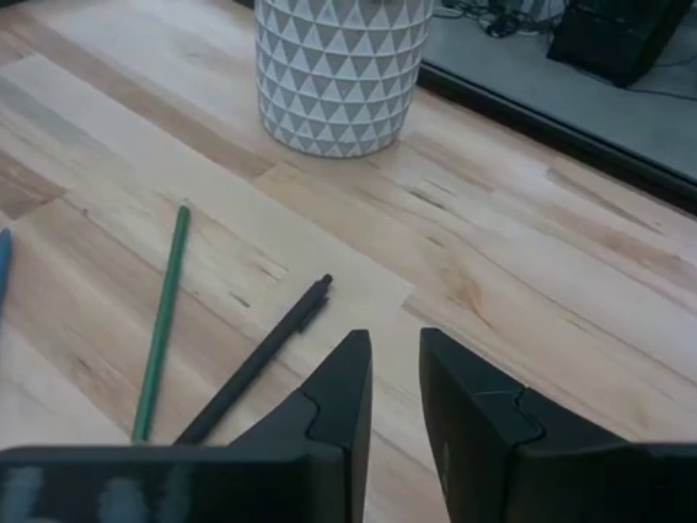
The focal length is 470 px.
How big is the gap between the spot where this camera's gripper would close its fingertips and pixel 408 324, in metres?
0.186

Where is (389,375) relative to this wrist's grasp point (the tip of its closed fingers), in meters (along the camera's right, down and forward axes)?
(0.013, 0.046, 0.159)

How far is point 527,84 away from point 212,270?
248.1cm

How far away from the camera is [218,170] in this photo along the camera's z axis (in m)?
0.367

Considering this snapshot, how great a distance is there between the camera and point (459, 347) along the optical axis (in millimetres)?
94

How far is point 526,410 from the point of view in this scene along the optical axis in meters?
0.067

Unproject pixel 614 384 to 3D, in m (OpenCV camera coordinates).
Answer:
(0.160, 0.074, 0.281)

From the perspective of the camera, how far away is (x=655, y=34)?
2324 millimetres

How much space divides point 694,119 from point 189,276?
111.10 inches

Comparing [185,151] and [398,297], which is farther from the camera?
[185,151]

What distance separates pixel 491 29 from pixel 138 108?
113.95 inches

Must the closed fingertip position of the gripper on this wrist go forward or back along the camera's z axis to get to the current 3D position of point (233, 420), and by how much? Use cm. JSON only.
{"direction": "forward", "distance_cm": 13.3}

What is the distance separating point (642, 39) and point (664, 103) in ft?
1.124

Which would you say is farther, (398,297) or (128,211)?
(128,211)

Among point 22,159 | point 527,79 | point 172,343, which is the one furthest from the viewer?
point 527,79

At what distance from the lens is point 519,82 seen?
2389 millimetres

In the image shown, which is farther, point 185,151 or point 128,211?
point 185,151

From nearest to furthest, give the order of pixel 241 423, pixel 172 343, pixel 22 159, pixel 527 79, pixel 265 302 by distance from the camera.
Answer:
pixel 241 423 < pixel 172 343 < pixel 265 302 < pixel 22 159 < pixel 527 79

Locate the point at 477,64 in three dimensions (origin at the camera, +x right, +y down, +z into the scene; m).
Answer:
(0.676, -1.036, 2.474)

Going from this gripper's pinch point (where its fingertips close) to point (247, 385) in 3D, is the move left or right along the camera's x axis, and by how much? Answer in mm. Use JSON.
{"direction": "left", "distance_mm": 65}

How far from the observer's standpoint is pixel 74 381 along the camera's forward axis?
0.245 metres

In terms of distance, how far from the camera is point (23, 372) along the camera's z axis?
0.804ft

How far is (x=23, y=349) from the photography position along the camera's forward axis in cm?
25.3

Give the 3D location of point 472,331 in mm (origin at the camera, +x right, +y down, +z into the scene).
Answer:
(78, 44, 295)

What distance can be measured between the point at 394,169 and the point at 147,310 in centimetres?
22.1

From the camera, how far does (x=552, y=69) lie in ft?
8.304

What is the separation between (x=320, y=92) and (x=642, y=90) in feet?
9.115
